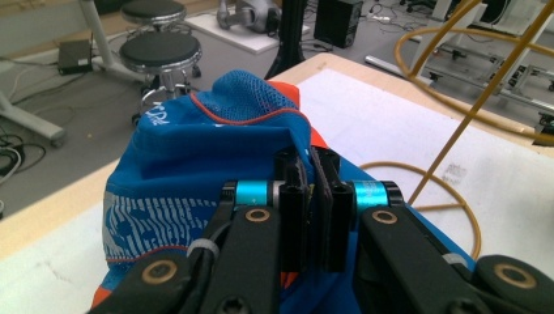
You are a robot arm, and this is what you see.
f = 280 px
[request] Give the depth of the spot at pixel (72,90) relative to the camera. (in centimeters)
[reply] 162 cm
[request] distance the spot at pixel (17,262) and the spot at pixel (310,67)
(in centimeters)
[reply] 56 cm
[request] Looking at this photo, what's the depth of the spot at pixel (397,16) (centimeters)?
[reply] 289 cm
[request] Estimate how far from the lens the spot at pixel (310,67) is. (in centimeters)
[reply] 63 cm
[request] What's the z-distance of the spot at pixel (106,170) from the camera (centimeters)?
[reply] 38 cm
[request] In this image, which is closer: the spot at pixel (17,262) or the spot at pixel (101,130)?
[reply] the spot at pixel (17,262)
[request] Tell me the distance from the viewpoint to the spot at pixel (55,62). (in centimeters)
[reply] 185 cm
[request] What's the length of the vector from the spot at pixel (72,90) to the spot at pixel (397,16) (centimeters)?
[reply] 293 cm
